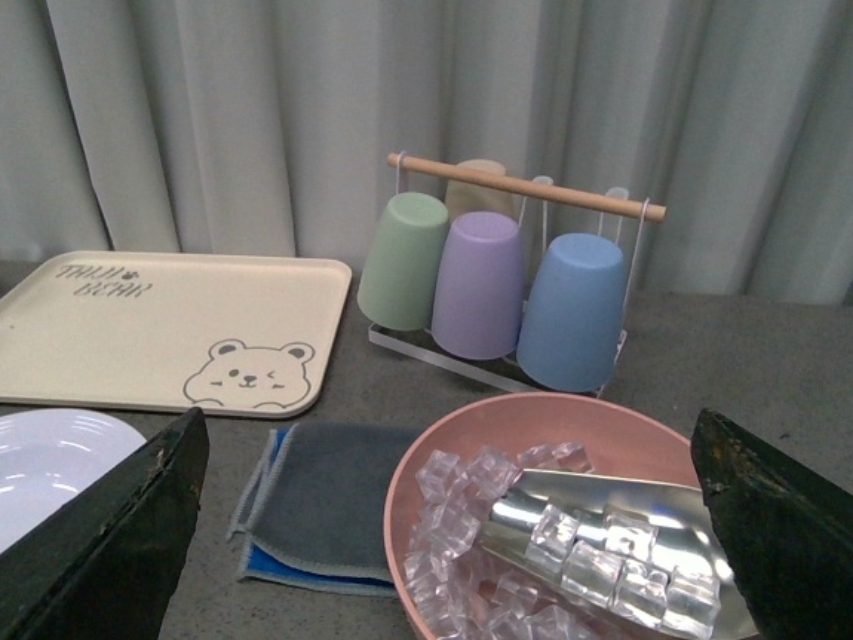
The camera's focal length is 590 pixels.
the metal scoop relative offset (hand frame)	14 cm right, 18 cm down, 13 cm forward
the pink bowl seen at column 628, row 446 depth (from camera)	37 cm
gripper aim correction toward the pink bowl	14 cm right, 20 cm down
